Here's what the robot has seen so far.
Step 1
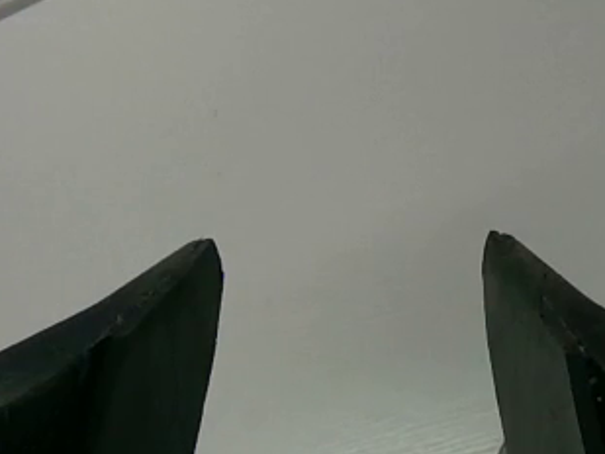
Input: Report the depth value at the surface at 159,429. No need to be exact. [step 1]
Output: 11 cm
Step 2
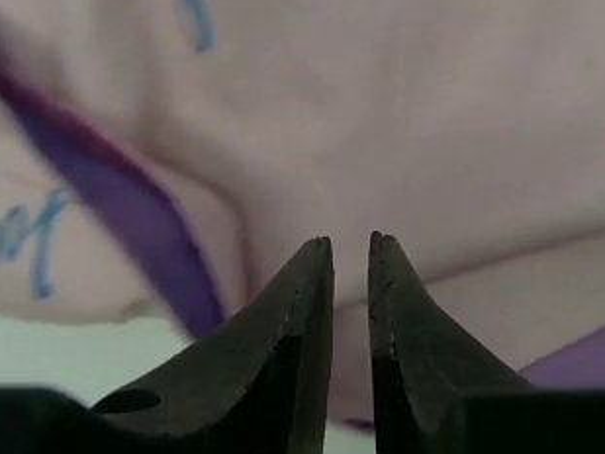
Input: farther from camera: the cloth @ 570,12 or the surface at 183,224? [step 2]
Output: the surface at 183,224
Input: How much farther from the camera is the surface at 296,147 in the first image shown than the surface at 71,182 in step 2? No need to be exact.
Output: 22 cm
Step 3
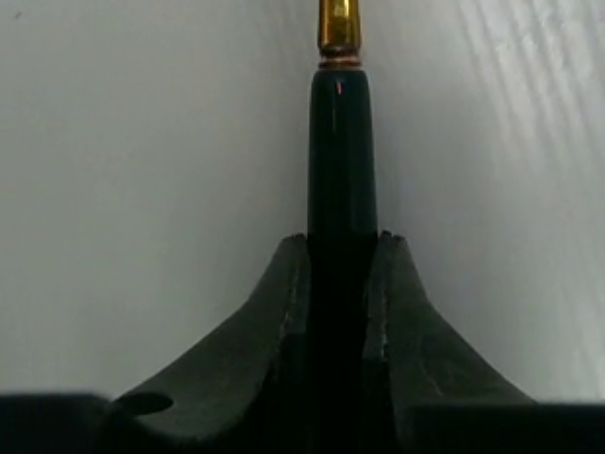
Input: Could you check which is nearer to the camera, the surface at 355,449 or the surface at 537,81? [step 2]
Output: the surface at 537,81
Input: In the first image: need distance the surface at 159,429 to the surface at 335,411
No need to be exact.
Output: 34 cm
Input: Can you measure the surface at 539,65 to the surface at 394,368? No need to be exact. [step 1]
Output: 20 cm
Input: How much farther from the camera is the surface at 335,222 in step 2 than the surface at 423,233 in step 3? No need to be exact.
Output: 13 cm
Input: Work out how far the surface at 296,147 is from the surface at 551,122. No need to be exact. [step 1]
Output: 17 cm
